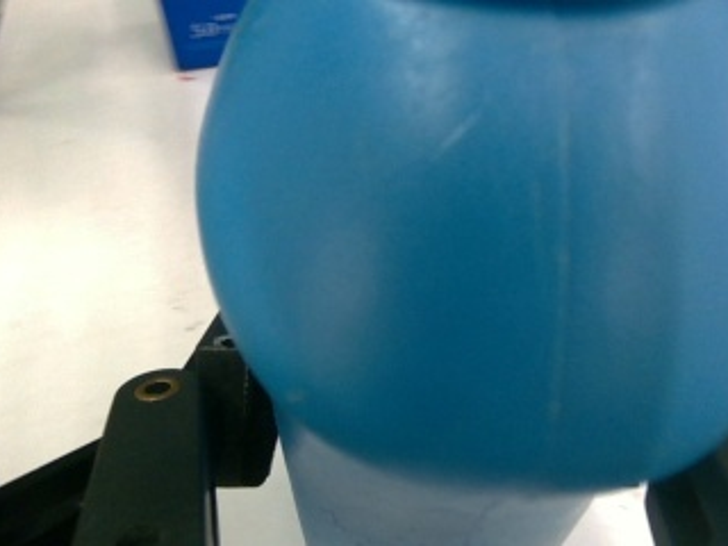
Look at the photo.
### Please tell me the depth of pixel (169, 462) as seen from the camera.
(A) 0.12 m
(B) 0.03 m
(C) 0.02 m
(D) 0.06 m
D

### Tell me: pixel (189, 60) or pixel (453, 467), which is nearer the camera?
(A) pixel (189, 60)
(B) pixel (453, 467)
B

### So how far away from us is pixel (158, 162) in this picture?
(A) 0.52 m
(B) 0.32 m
B

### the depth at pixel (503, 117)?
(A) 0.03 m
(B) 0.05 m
B

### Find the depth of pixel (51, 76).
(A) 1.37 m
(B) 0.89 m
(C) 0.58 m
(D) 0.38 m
D

